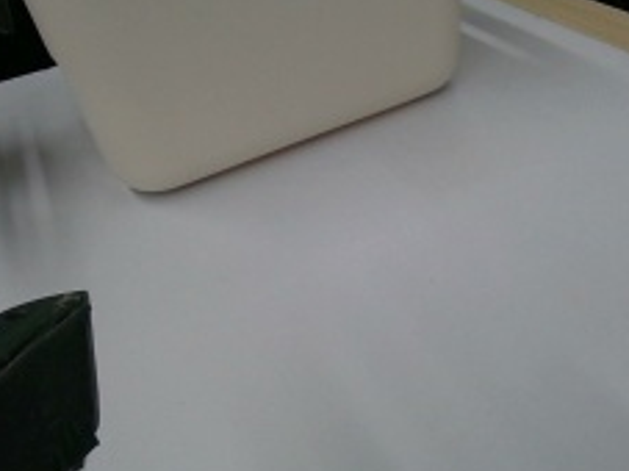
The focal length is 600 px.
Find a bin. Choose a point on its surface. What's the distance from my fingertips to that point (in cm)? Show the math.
Where the fingertips would meet: at (376, 301), depth ≈ 11.2 cm
Bin: at (256, 29), depth ≈ 32.3 cm
Ahead = object depth - fingertip depth = 32.3 - 11.2 = 21.1 cm
Right of the fingertips ≈ -4.8 cm
Down from the fingertips ≈ -13.4 cm
Straight-line distance = √(ahead² + right² + down²) = √(21.1² + (-4.8)² + (-13.4)²) = 25.5 cm
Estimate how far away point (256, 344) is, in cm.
27.5
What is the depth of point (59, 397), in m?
0.079
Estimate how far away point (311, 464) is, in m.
0.227
